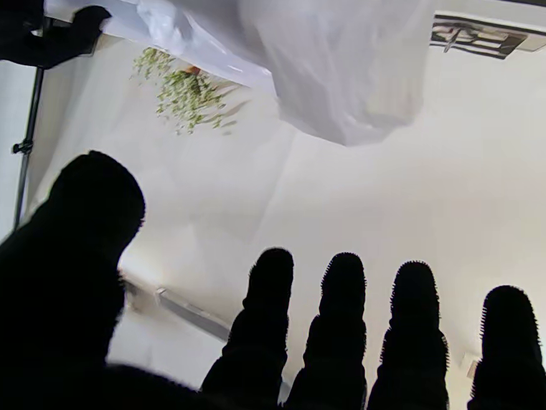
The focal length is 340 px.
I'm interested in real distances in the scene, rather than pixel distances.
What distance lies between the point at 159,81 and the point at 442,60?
0.485m

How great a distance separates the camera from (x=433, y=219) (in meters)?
0.457

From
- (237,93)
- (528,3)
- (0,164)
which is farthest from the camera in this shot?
(0,164)

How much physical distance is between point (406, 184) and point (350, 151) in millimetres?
94

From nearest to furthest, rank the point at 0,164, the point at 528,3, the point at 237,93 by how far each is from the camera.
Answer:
the point at 528,3 → the point at 237,93 → the point at 0,164

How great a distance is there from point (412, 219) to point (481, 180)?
101mm

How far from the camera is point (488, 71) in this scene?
17.53 inches

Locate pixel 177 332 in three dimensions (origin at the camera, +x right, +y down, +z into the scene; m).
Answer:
(-0.170, 0.229, 0.620)

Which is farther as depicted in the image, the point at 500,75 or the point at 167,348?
the point at 167,348

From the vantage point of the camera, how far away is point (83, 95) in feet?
2.374

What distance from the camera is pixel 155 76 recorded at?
2.133 feet

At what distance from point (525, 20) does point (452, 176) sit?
215mm

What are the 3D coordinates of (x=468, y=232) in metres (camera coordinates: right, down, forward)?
(0.260, 0.036, 0.439)

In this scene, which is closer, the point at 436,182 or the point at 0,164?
the point at 436,182

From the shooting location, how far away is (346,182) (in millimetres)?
502

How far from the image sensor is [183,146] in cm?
61.2

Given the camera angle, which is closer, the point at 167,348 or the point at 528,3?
the point at 528,3

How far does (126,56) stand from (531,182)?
0.723m

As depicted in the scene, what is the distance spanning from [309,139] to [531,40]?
315mm

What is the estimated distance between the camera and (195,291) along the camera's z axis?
58.8 cm

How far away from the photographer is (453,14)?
44.5 centimetres

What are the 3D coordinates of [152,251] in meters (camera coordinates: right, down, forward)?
(-0.216, 0.084, 0.626)

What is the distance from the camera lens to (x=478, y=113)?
1.464ft
